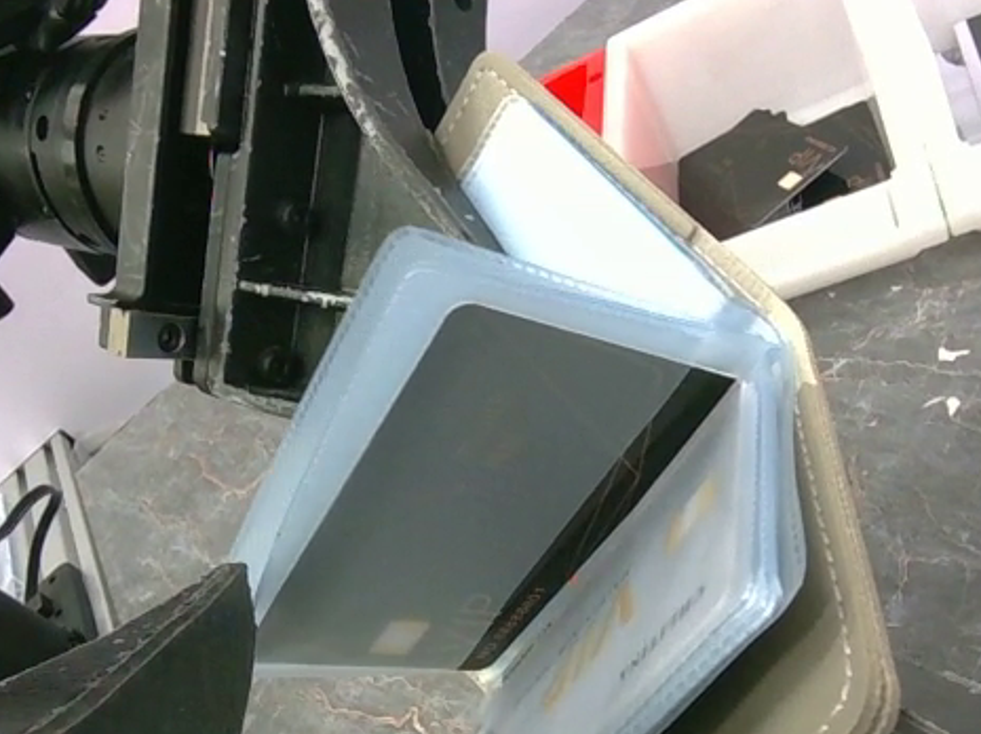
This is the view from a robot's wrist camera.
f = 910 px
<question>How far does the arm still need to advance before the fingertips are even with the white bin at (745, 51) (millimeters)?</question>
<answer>372 mm</answer>
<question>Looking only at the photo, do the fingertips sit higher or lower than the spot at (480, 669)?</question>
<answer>higher</answer>
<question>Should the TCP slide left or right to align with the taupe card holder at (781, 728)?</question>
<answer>right</answer>
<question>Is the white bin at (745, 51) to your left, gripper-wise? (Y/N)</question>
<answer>N</answer>
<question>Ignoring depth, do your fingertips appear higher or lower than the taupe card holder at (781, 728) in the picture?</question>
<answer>higher</answer>
